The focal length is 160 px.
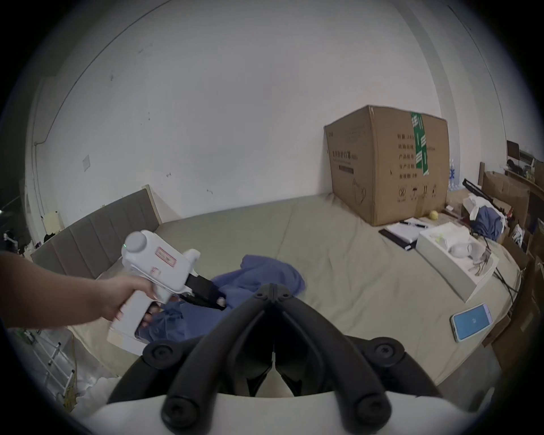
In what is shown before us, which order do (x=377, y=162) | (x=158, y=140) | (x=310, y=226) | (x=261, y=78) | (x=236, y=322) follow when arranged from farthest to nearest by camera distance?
1. (x=158, y=140)
2. (x=261, y=78)
3. (x=310, y=226)
4. (x=377, y=162)
5. (x=236, y=322)

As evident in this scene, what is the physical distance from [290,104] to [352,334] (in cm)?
122.9

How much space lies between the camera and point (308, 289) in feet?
1.26

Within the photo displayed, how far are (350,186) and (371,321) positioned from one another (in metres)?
0.70

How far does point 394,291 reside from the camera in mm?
299

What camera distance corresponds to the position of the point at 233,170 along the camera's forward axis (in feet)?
3.67

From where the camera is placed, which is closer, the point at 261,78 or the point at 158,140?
the point at 261,78

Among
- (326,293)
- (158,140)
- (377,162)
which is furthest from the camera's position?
(158,140)

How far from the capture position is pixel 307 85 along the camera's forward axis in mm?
868

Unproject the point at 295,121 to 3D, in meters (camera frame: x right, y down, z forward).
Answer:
(0.162, -0.667, 0.979)

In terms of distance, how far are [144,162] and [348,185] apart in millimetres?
1588

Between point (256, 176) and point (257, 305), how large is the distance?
43.88 inches

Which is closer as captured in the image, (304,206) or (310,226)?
(310,226)

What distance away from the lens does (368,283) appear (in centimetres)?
35.0

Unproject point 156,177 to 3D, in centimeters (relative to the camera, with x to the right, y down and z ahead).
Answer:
(-99.2, -34.9, 113.0)

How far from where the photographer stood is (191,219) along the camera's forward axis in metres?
1.16

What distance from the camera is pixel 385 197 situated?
1.794 ft

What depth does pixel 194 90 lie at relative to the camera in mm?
871

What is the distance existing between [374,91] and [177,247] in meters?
1.73

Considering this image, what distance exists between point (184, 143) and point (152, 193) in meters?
0.56

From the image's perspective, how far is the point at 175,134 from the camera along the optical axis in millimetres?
1004

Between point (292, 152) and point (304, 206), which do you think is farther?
point (292, 152)

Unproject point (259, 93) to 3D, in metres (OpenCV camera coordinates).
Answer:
(-0.081, -0.865, 0.901)
